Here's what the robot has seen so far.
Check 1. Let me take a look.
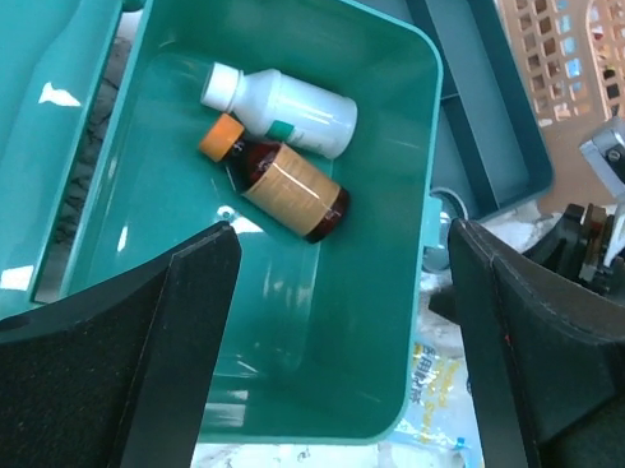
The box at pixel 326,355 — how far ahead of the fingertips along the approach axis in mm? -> 30 mm
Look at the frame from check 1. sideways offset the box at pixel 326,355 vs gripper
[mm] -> left: 18 mm
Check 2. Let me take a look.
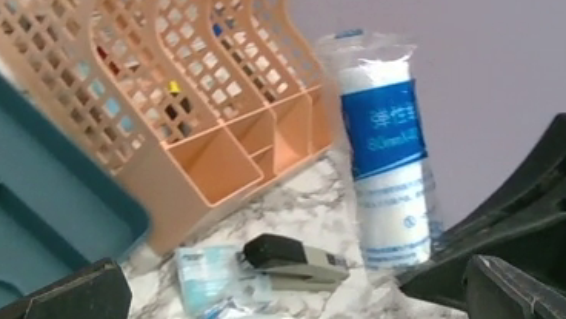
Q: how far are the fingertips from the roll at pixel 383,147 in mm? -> 103 mm
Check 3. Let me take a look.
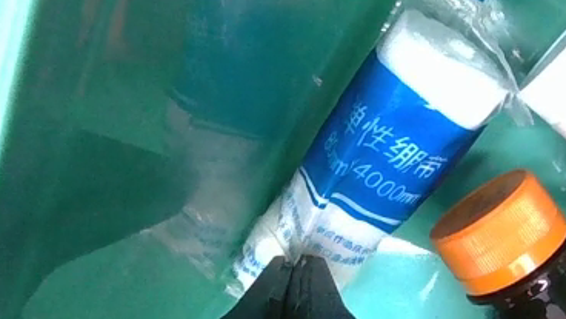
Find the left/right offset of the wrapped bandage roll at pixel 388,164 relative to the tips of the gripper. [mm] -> right: 21 mm
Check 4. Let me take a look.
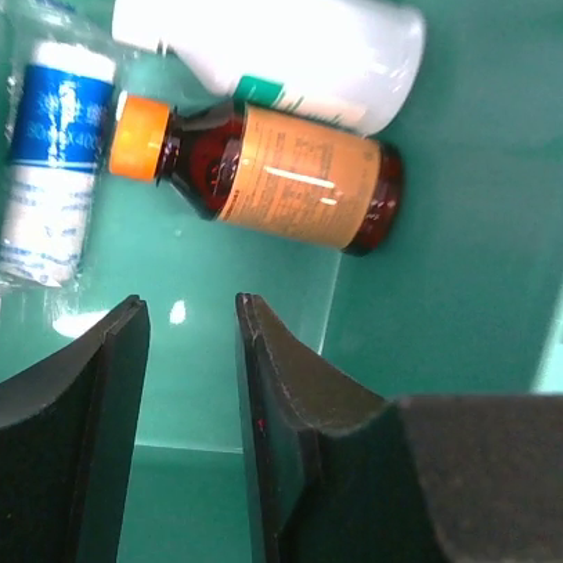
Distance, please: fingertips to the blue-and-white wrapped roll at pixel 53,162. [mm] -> 73 mm
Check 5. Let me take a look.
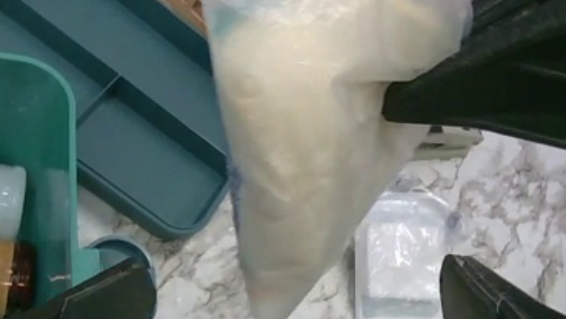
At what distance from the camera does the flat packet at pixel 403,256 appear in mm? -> 482 mm
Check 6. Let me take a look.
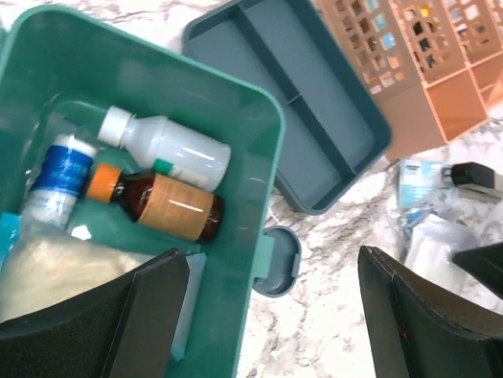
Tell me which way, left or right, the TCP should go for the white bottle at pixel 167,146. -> left
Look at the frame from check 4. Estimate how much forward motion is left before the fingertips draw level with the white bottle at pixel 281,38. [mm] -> 75 mm
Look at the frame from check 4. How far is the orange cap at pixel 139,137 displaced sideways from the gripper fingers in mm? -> left: 18 mm
